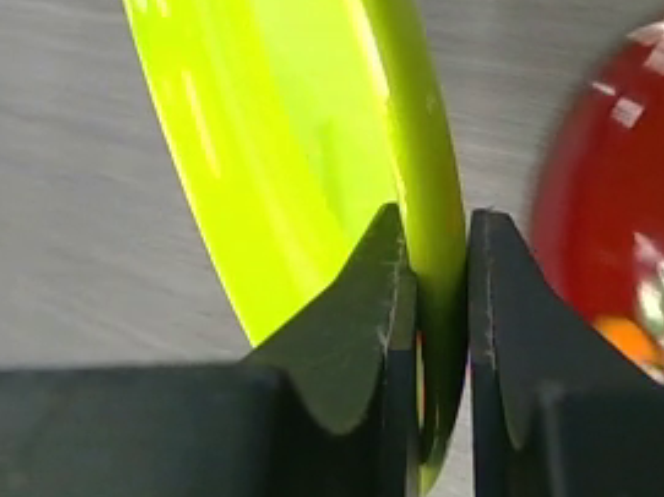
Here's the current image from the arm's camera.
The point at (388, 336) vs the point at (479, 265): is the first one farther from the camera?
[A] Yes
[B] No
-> B
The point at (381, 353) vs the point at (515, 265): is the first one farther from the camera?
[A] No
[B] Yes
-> A
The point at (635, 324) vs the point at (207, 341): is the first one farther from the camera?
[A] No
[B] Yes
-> A
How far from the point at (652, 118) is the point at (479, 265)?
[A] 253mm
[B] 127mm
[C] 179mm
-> C
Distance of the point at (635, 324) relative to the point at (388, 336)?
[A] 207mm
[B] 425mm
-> A
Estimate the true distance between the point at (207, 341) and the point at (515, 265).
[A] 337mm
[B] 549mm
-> A
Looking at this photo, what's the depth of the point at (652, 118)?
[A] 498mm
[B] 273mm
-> B
